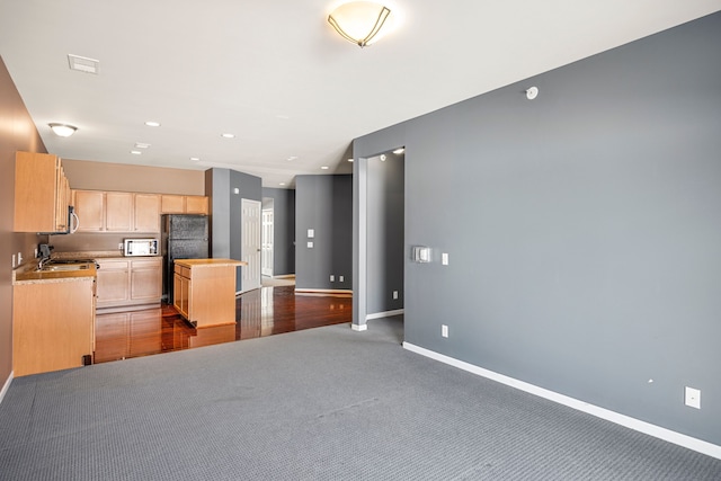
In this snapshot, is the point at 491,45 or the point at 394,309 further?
the point at 394,309

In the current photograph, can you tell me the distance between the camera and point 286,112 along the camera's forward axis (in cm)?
401

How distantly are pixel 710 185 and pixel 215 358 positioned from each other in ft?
14.1

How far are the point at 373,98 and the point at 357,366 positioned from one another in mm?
2628

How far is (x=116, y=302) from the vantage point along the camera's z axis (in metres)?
6.51

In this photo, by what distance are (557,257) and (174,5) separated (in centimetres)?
312

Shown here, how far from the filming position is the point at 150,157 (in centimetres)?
641

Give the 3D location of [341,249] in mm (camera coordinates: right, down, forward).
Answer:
(-417, 202, 8398)

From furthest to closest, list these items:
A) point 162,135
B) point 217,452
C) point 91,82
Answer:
point 162,135, point 91,82, point 217,452

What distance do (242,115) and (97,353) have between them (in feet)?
10.1

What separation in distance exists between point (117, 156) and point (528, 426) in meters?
7.01

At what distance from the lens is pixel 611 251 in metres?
2.66

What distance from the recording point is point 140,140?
5266mm

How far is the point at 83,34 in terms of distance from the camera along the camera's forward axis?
247 cm

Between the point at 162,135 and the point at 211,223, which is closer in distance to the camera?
the point at 162,135

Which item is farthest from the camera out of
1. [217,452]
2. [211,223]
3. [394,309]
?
[211,223]

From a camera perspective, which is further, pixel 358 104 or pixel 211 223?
pixel 211 223

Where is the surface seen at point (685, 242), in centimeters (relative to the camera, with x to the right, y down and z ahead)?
(203, 1, 234)

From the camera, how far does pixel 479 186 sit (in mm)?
3537

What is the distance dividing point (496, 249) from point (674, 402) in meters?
1.59

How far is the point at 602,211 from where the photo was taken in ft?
8.86

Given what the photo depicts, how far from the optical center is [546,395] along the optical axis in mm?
3004

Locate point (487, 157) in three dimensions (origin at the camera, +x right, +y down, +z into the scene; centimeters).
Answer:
(117, -77, 347)
